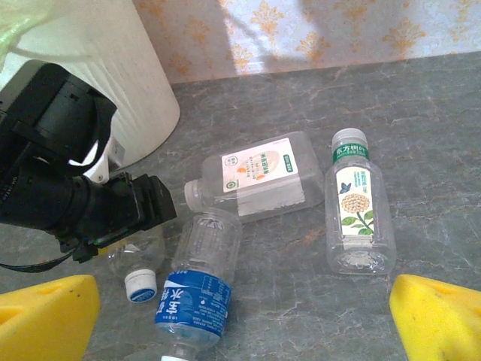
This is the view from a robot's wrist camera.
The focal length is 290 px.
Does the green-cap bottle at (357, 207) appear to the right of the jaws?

Yes.

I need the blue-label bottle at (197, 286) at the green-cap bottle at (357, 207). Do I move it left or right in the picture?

Right.

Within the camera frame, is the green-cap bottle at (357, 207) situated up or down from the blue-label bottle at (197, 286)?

Up.

